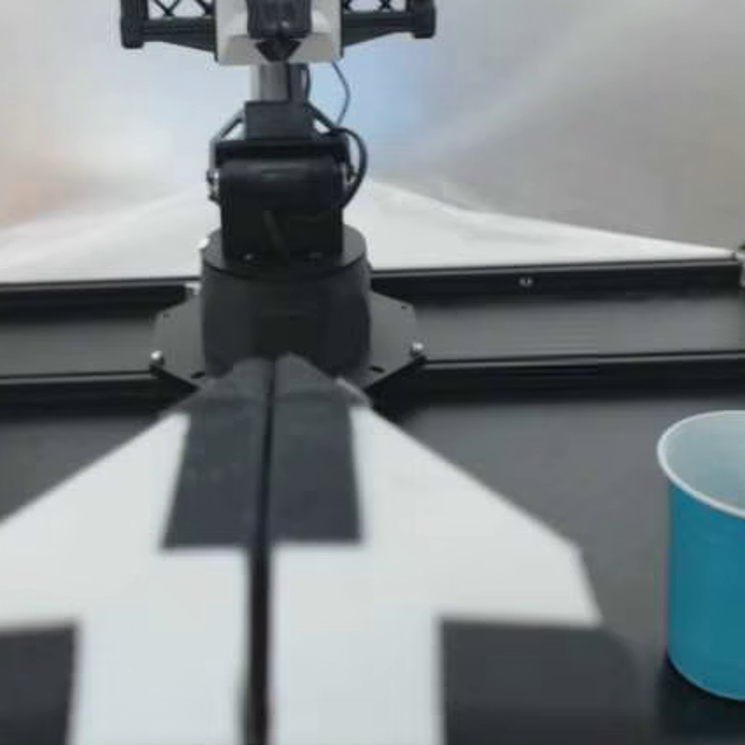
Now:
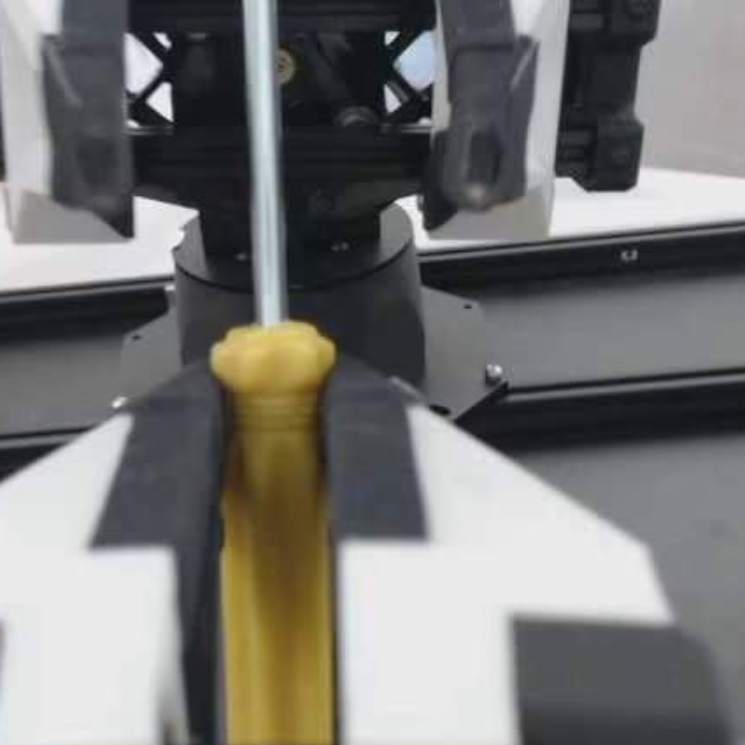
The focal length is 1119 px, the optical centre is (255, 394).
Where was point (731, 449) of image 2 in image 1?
[572, 406]
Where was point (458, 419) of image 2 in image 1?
[388, 375]
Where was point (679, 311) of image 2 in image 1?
[555, 320]
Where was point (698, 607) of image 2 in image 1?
[531, 491]
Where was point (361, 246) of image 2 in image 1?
[330, 255]
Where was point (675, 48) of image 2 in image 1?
[570, 132]
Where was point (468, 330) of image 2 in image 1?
[403, 322]
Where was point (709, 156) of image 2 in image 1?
[594, 214]
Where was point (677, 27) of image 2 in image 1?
[571, 117]
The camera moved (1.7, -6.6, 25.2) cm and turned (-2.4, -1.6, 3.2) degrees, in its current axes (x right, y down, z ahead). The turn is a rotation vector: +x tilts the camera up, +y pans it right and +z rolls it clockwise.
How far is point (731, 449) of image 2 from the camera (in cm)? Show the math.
Match in image 1: (572, 406)
Lens distortion: small
Corrected for the turn = (572, 406) rotated by (2.4, 1.6, -3.2) degrees = (605, 340)
Parallax in x = 605 − 731 = -126 px
Pixels from centre = 605 − 255 = 350 px
Depth = (focal length × move right − pixels from centre × move ahead) ÷ parallax = (1119 × 1.7 − 350 × 25.2) ÷ (-126) = (1902.3 − 8820) ÷ (-126) = -6917.7 ÷ (-126) = 54.9 cm
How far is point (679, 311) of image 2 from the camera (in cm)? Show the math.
Match in image 1: (555, 320)
Lens distortion: small
Corrected for the turn = (555, 320) rotated by (2.4, 1.6, -3.2) degrees = (584, 254)
Parallax in x = 584 − 679 = -95 px
Pixels from centre = 584 − 255 = 329 px
Depth = (focal length × move right − pixels from centre × move ahead) ÷ parallax = (1119 × 1.7 − 329 × 25.2) ÷ (-95) = (1902.3 − 8290.8) ÷ (-95) = -6388.5 ÷ (-95) = 67.2 cm
